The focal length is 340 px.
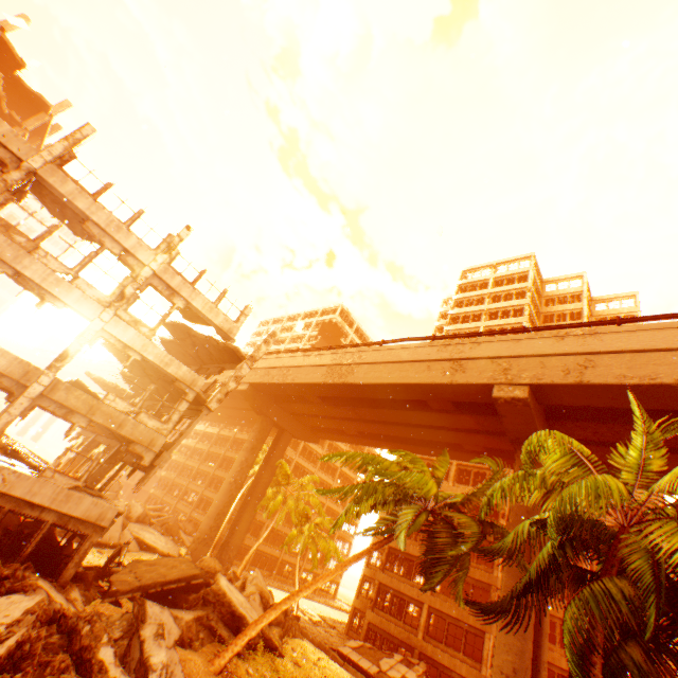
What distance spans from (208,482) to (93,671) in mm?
47008

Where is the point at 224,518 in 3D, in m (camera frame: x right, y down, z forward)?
(-10.09, 15.76, 29.75)

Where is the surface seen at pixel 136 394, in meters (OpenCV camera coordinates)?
(-13.22, 3.62, 22.09)

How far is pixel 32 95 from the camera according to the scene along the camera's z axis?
110ft

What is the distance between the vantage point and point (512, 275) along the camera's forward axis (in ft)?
150

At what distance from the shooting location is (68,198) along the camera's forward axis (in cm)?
1293

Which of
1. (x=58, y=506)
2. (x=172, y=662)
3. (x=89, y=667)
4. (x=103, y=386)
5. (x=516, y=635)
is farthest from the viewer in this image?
(x=103, y=386)

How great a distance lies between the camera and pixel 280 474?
35188 mm

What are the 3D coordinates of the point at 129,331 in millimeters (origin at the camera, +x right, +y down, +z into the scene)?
(-8708, -331, 14109)

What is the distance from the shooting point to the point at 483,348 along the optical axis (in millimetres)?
18922

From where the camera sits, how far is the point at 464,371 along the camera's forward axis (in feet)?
62.2

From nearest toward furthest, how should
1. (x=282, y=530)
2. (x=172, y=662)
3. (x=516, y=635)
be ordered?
(x=172, y=662) → (x=516, y=635) → (x=282, y=530)

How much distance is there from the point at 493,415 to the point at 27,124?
163ft

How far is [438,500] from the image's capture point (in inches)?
480

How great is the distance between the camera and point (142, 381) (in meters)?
19.1

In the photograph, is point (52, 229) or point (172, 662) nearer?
point (172, 662)

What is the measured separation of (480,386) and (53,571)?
19.9 meters

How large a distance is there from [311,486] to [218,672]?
22.8 meters

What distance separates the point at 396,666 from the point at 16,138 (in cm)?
3655

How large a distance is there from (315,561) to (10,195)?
29914mm

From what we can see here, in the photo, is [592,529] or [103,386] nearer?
[592,529]

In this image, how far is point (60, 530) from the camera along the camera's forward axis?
19.7 meters

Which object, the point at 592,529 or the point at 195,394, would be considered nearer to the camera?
the point at 592,529
